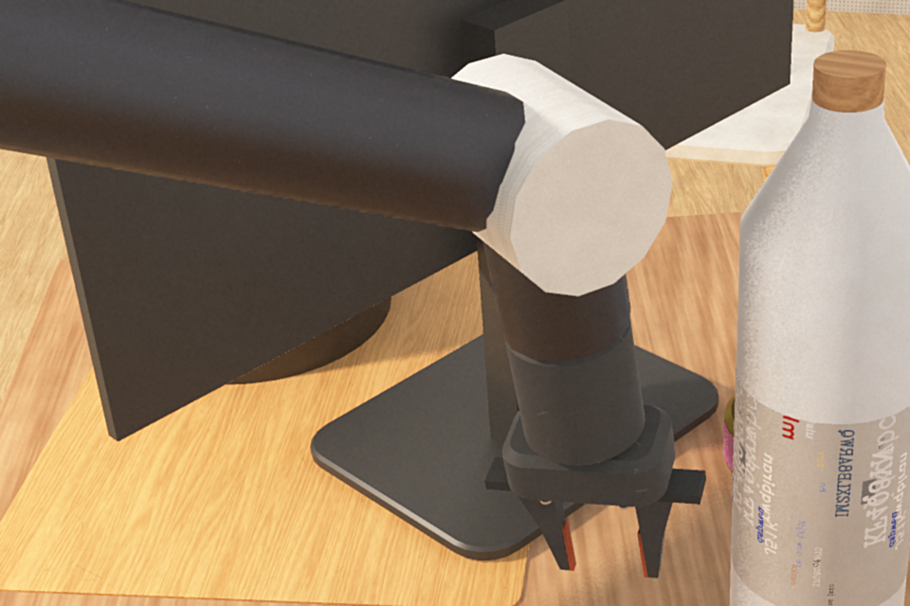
The estimated depth of the bottle seen at <826, 359> from the camera is 69.7 cm.
Looking at pixel <899, 48> and pixel <343, 306>, the one further back is pixel <899, 48>.
As far as I can tell, pixel <468, 214> is 55.8 cm from the camera.
The range from the camera to pixel <250, 189> is 52.3 cm.
Between pixel <905, 142> and pixel <554, 473>, the greater distance from the camera belongs to pixel <905, 142>.
